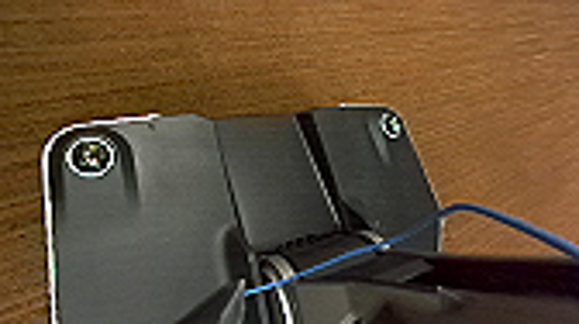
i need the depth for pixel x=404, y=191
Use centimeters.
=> Pixel x=404, y=191 appears at a camera distance of 61.5 cm.
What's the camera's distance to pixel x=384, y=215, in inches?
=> Along the camera's viewing axis, pixel x=384, y=215 is 22.5 in out.
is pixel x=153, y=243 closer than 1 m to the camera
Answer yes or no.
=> yes
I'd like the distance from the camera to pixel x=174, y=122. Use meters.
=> Along the camera's viewing axis, pixel x=174, y=122 is 0.477 m out.
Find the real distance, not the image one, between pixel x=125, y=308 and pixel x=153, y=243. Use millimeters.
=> The 3D distance between pixel x=125, y=308 and pixel x=153, y=243 comes to 82 mm.
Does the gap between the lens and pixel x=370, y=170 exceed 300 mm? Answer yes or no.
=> yes
